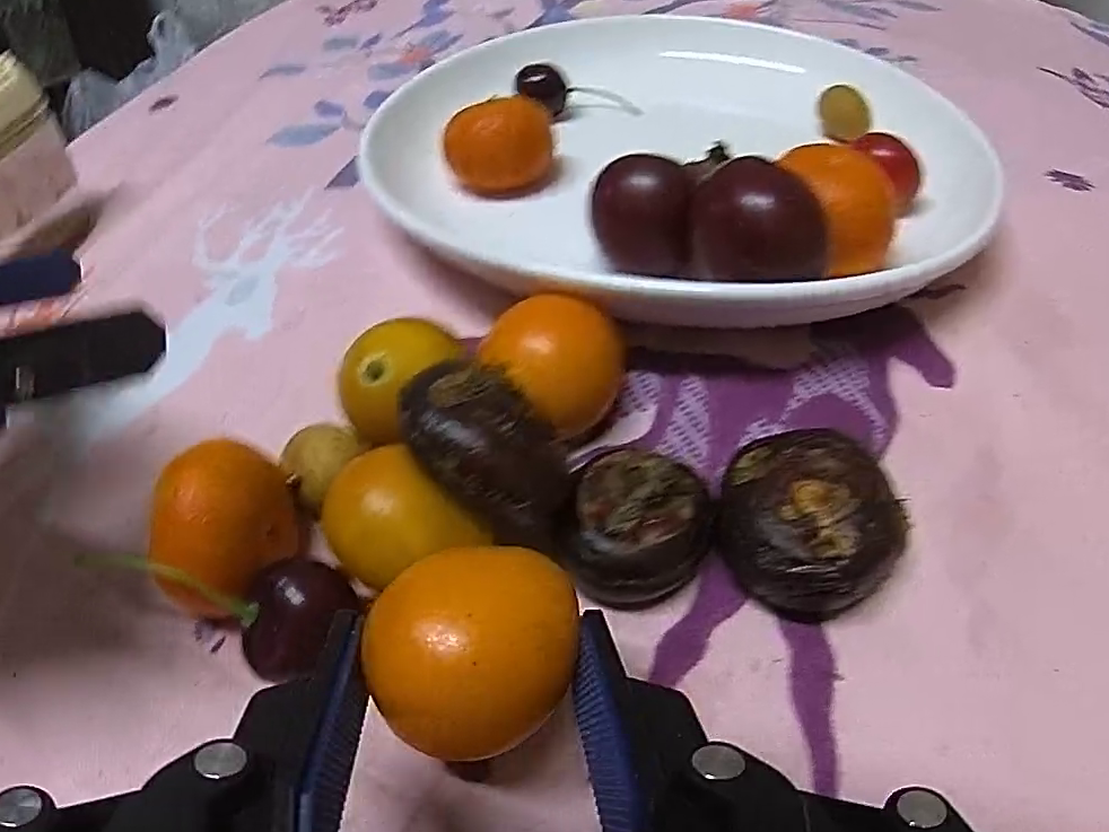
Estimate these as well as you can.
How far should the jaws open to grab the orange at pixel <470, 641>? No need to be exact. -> Around 3cm, I'd say.
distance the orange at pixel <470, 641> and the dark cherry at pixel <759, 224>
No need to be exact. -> approx 13cm
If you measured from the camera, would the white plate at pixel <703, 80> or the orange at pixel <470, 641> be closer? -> It's the orange.
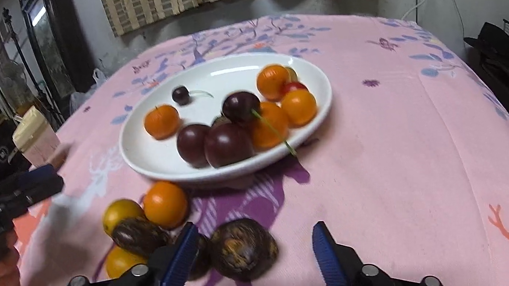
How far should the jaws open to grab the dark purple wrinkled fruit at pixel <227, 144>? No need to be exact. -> Around 4cm, I'd say.
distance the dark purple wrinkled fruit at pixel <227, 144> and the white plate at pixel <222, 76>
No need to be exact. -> approx 21cm
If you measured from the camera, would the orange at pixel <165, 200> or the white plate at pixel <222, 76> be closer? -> It's the orange.
